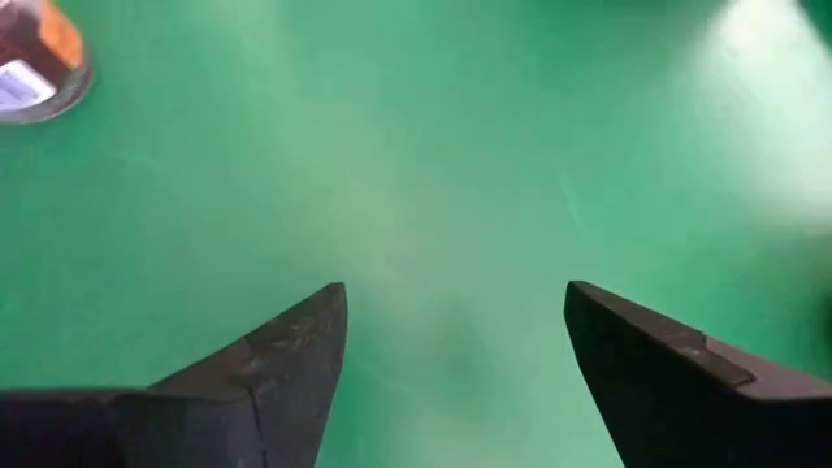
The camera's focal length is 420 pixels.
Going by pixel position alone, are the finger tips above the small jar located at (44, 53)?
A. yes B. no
B.

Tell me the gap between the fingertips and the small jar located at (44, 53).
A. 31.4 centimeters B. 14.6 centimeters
B.

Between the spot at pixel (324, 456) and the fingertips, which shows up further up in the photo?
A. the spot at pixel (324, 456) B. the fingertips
B.

